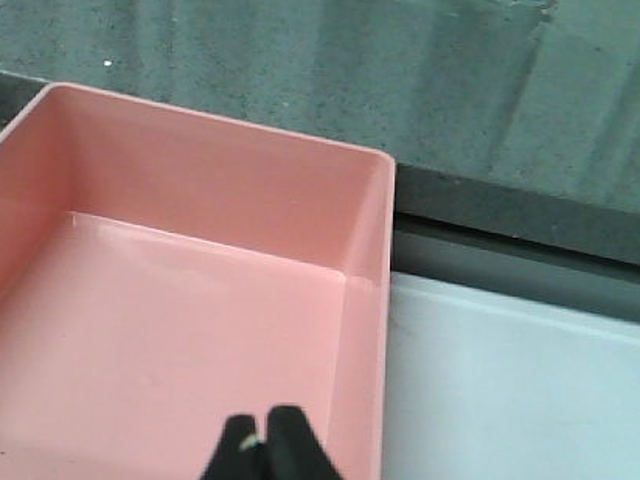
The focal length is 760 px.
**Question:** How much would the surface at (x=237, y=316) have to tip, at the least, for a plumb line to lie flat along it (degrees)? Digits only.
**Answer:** 89

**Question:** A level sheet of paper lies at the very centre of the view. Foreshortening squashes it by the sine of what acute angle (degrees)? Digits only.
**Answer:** 34

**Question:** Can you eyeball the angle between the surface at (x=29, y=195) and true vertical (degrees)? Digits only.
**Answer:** 4

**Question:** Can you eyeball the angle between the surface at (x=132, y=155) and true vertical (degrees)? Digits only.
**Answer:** 0

